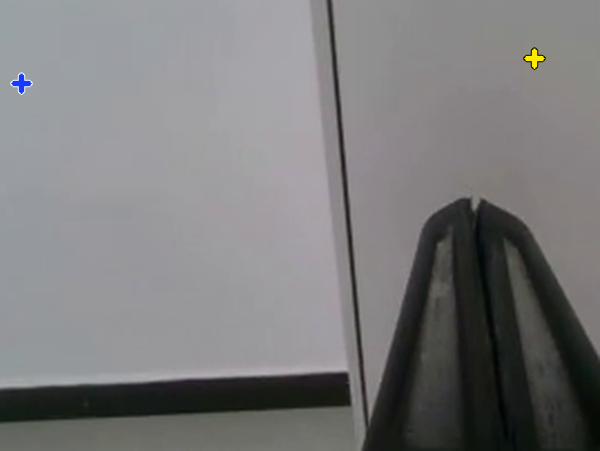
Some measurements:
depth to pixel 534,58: 37.1 cm.
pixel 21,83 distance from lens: 70.6 cm.
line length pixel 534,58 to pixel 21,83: 49.8 cm.
